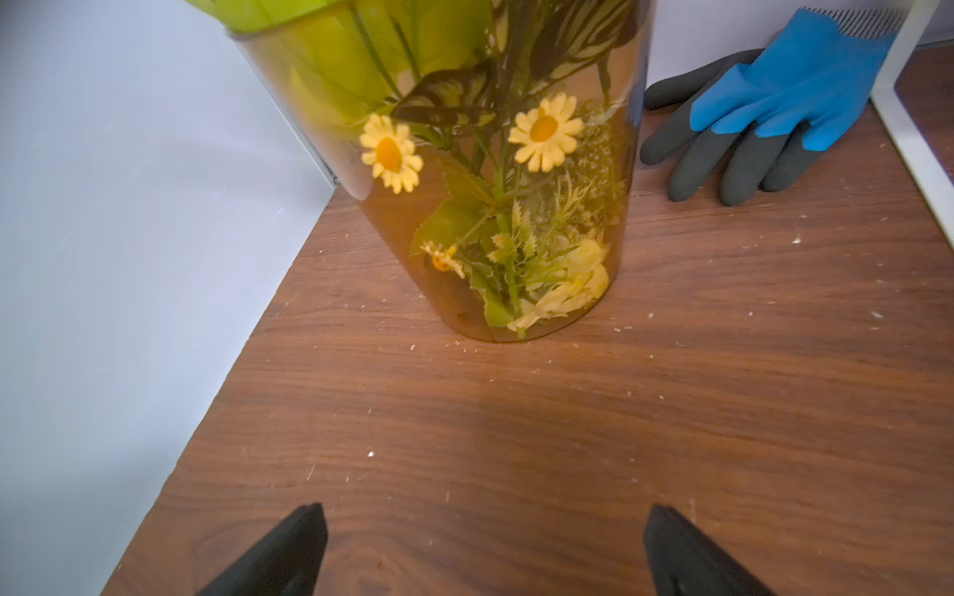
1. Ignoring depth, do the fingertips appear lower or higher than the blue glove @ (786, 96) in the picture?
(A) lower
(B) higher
A
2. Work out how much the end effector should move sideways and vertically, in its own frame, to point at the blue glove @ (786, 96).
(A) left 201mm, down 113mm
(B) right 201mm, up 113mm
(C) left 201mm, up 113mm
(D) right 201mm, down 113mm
B
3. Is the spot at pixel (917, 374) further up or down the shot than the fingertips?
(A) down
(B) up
B
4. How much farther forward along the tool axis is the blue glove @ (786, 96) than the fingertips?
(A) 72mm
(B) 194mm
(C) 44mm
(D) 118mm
B
